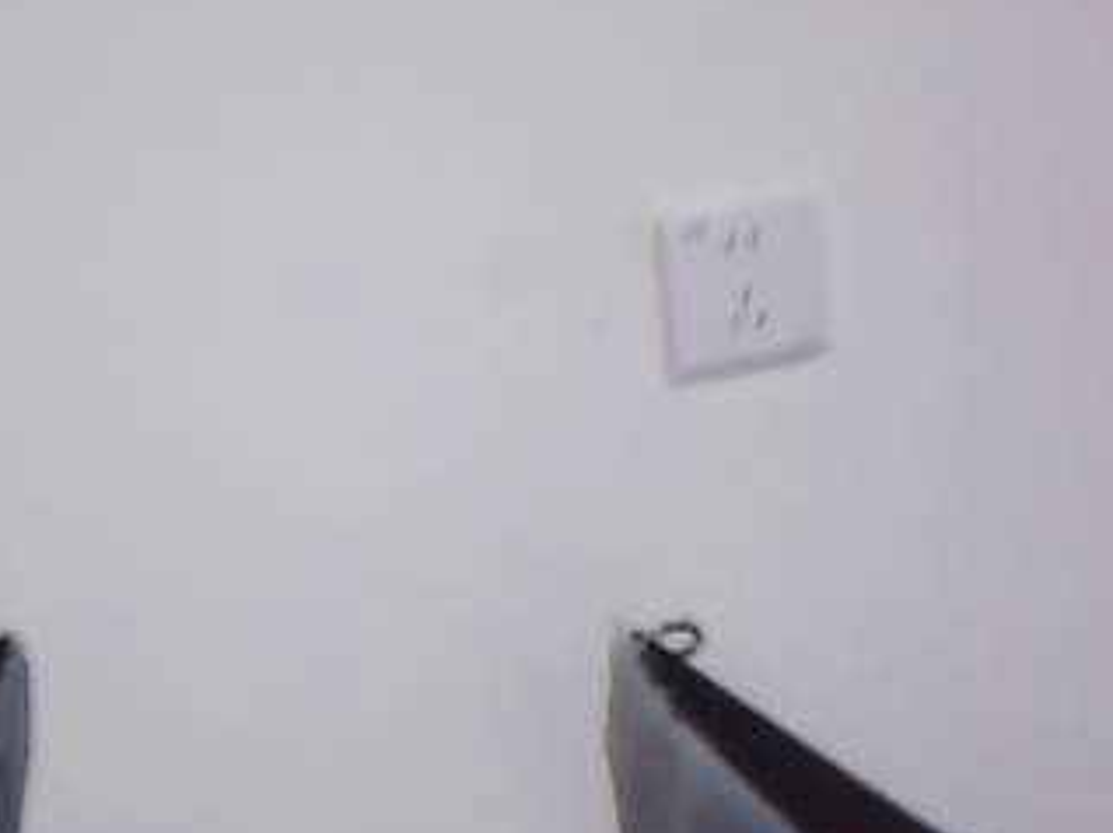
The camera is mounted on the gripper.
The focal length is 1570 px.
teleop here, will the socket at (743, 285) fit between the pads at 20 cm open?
Yes
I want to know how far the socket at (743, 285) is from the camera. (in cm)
84.0 cm
